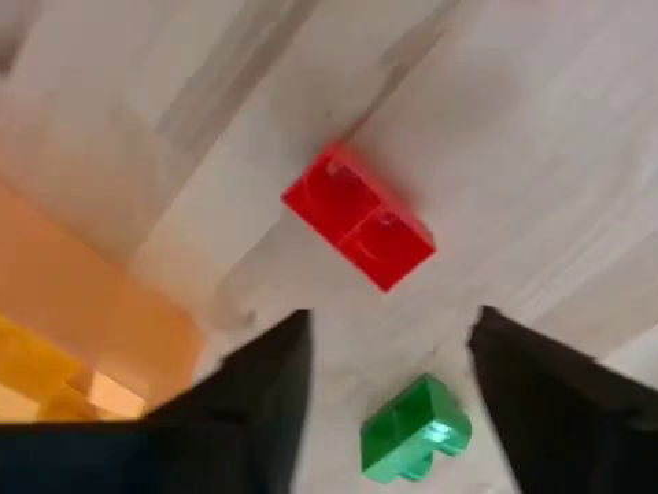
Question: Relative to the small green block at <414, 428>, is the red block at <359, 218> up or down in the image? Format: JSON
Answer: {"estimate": "up"}

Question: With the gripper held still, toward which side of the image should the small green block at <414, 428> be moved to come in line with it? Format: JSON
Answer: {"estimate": "left"}

